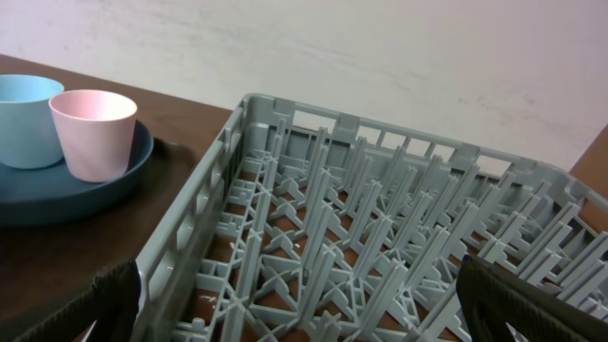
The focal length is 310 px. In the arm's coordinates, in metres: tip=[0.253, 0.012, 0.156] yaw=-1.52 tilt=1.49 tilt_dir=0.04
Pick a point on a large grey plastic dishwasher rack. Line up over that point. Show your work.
Large grey plastic dishwasher rack: pixel (400, 204)
Where the gripper would land: below the picture
Error right in the picture: about 0.154 m
Error up in the picture: about 0.260 m
Picture right, in the arm's axes = (cos(yaw), sin(yaw)) = (cos(-1.52), sin(-1.52)) = (0.051, -0.999)
Picture up, in the arm's axes = (-sin(yaw), cos(yaw)) = (0.999, 0.051)
Move = error right * picture right + error up * picture up = 0.154 * (0.051, -0.999) + 0.260 * (0.999, 0.051) = (0.268, -0.141) m
Target = tip + move = (0.253, 0.012) + (0.268, -0.141) = (0.521, -0.129) m
Length of the move = sqrt(0.268^2 + (-0.141)^2) = 0.303 m
Lined up before the move (within 0.02 m)? 0.303 >= 0.02, so no
